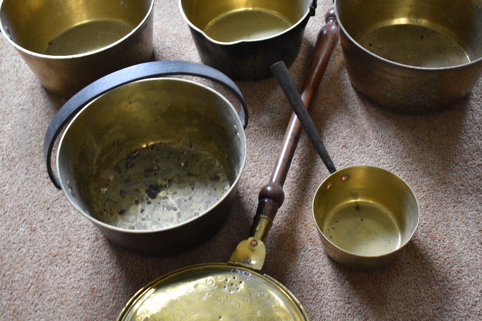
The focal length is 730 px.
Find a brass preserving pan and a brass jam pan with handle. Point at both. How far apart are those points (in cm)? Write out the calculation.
Brass preserving pan: pixel (153, 173), depth ≈ 113.5 cm
Brass jam pan with handle: pixel (356, 203), depth ≈ 108.9 cm
Gap in the image plane ≈ 31.3 cm
Depth gap = 113.5 - 108.9 = 4.6 cm
Straight-line distance = √(gap in the image plane² + depth gap²) = √(31.3² + 4.6²) = 31.6 cm
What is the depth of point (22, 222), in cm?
110.9
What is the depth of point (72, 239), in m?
1.09
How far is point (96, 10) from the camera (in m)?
1.37
